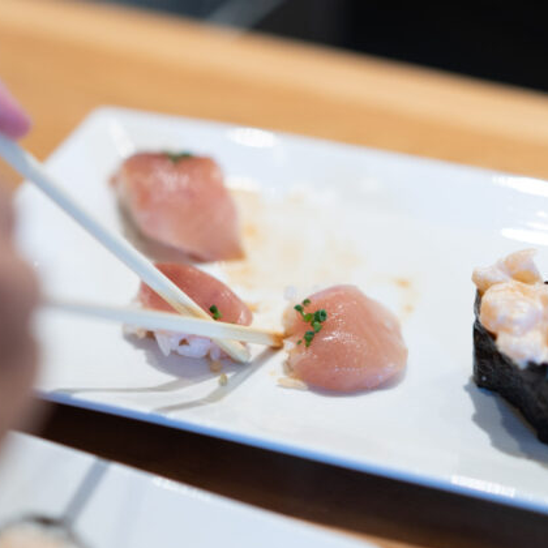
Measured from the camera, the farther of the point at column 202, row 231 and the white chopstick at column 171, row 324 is the point at column 202, row 231.
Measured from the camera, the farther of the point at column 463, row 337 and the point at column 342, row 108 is the point at column 342, row 108.
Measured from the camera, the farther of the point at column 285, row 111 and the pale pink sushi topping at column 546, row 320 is the point at column 285, row 111.
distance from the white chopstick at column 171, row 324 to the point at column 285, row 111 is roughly 20.8 cm
